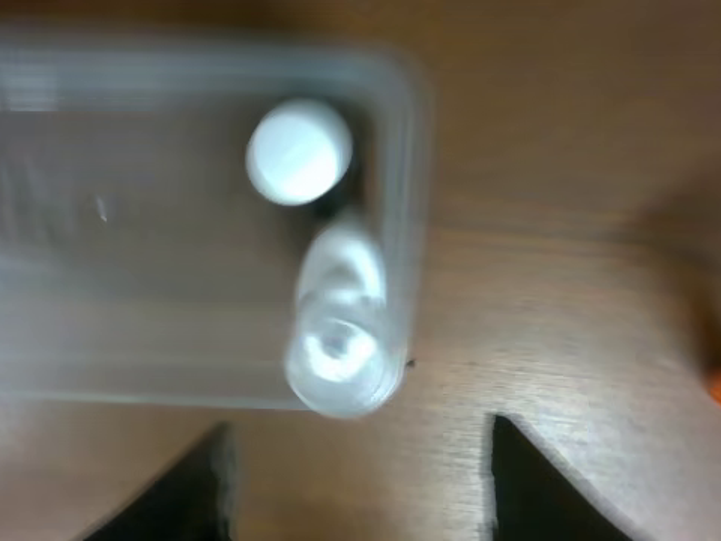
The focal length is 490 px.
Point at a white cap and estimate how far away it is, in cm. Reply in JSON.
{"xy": [302, 148], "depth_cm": 15.8}
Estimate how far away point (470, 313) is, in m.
0.29
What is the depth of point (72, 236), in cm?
28.5
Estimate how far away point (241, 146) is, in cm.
27.2
